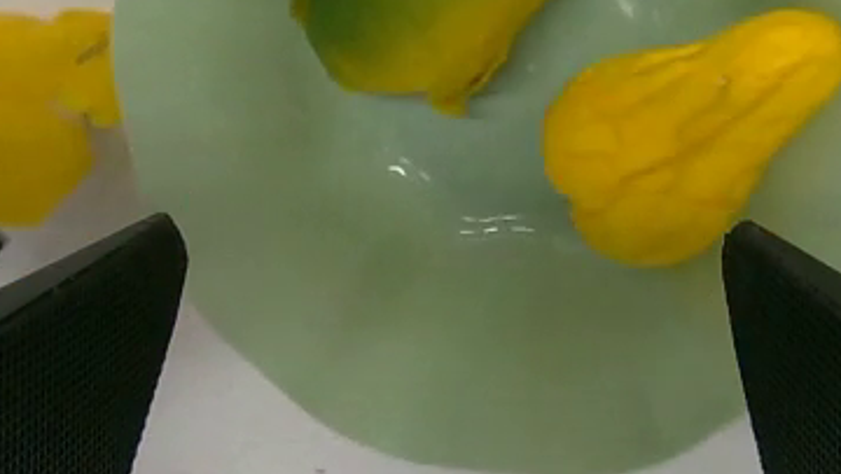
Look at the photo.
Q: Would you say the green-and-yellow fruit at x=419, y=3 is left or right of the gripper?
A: left
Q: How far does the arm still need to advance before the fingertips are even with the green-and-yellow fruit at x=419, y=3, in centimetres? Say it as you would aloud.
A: ten centimetres
